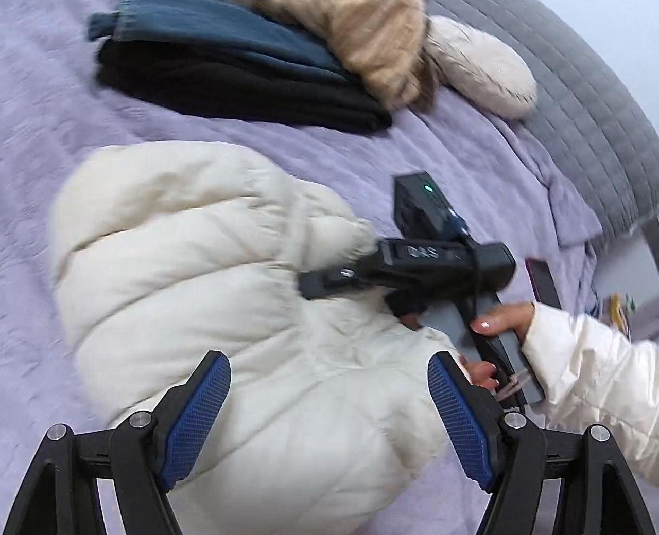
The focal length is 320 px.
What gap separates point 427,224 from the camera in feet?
0.849

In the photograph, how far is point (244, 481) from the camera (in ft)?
0.398

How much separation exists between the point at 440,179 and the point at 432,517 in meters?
0.485

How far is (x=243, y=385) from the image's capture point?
0.498 ft

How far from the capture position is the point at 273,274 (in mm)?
188

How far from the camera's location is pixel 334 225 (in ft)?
0.773

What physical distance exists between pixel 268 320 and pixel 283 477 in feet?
0.285

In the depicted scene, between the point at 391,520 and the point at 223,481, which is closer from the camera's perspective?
the point at 223,481

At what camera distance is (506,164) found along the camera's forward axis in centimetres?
57.2

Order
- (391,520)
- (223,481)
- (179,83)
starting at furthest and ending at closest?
1. (179,83)
2. (391,520)
3. (223,481)

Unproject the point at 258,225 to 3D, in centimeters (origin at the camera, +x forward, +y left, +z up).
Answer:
(18.8, 4.3, 2.6)

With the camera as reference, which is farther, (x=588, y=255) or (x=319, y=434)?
(x=588, y=255)

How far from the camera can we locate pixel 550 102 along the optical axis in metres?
0.672

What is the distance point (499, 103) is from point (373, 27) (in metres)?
0.374

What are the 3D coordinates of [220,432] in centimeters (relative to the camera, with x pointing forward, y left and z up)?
(12.8, 5.1, -7.7)

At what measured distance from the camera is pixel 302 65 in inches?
15.31

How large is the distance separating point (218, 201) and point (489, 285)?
21.2 cm
